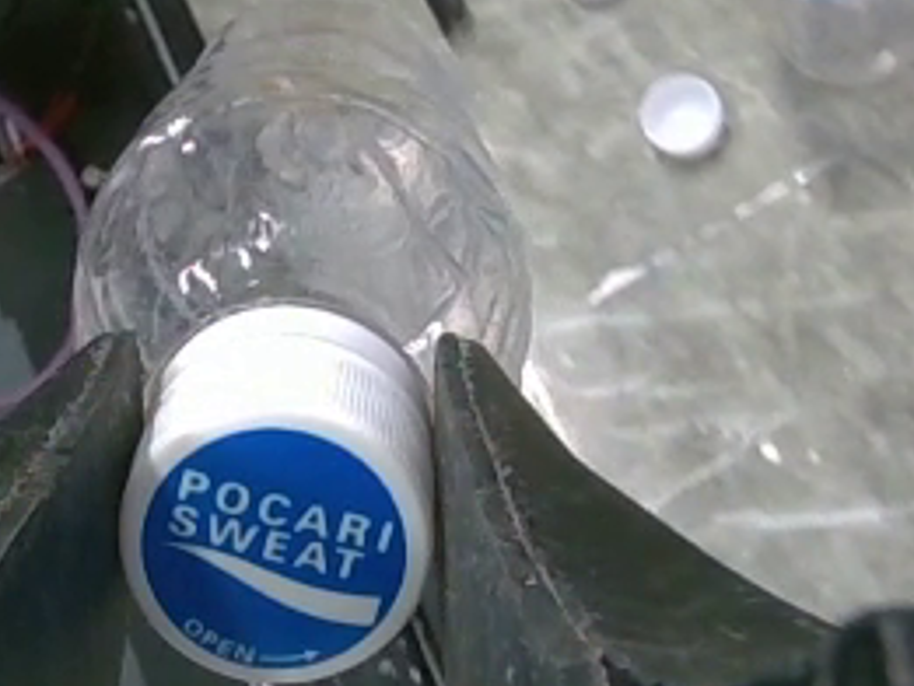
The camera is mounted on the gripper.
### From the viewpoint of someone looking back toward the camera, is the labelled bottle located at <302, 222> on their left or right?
Right.

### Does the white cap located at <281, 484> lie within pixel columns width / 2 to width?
No.

